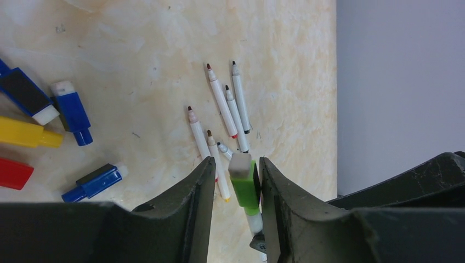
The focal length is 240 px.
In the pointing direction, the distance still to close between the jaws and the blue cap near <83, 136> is 0.5 in.
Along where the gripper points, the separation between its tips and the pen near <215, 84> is 4.3 in.
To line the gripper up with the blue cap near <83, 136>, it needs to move 3.8 in left.
